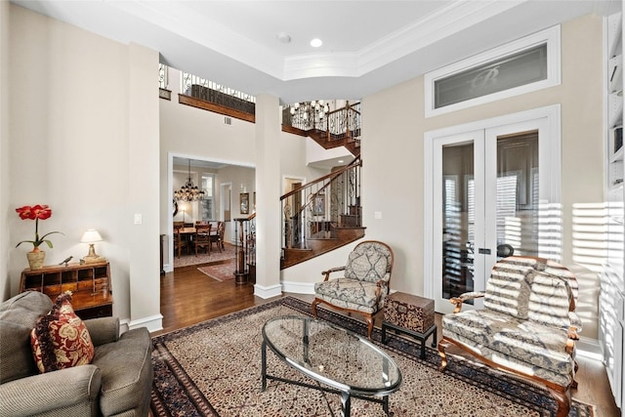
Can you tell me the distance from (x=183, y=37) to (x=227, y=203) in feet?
25.0

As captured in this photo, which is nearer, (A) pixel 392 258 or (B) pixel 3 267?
(B) pixel 3 267

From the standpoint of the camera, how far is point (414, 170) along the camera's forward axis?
388 centimetres

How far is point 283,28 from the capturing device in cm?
328

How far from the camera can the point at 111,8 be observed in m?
2.64

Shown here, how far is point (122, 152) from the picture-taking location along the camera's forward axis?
123 inches

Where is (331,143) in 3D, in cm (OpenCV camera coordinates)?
(53, -180, 764)

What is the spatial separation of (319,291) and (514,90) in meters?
3.15

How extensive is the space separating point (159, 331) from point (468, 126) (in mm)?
4320

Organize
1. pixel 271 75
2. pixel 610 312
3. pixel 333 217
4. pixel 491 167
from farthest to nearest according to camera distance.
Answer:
1. pixel 333 217
2. pixel 271 75
3. pixel 491 167
4. pixel 610 312

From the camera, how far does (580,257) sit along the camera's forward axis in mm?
2658

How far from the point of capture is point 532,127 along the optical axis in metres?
2.92

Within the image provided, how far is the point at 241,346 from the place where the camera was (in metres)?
2.76

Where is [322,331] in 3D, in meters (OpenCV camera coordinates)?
(0.08, 1.01, 2.27)

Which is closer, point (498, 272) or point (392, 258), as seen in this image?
point (498, 272)

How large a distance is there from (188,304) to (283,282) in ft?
4.85

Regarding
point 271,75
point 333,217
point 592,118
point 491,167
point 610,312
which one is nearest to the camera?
point 610,312

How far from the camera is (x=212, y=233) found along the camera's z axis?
957 centimetres

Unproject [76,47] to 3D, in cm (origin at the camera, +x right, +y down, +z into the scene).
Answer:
(-247, -169, 291)

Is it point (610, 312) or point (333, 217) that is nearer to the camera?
point (610, 312)

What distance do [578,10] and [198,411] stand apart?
182 inches

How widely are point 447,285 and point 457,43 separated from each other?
2.90m

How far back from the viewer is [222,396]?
6.71 feet
